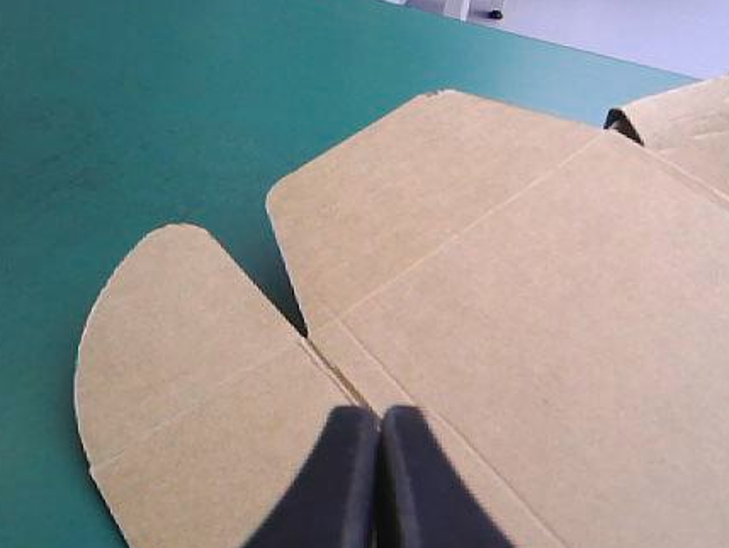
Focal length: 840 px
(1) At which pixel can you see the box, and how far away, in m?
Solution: (590, 370), 0.333 m
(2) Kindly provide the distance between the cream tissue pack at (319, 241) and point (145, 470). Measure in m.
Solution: I can't find the cream tissue pack in this picture.
